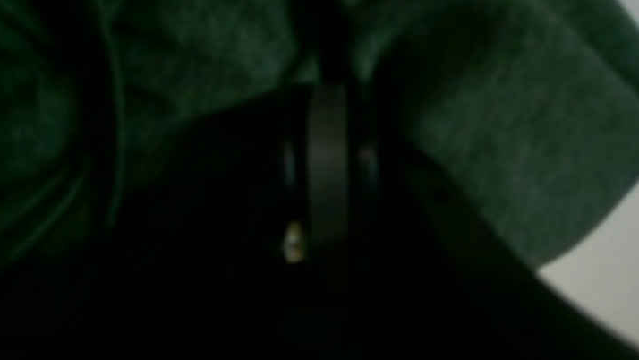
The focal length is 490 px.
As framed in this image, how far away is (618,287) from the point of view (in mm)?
135

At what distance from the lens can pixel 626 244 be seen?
5.21 inches

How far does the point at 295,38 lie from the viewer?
0.390ft

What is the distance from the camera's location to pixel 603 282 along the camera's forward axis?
0.14m

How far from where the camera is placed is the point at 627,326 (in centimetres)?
13.6
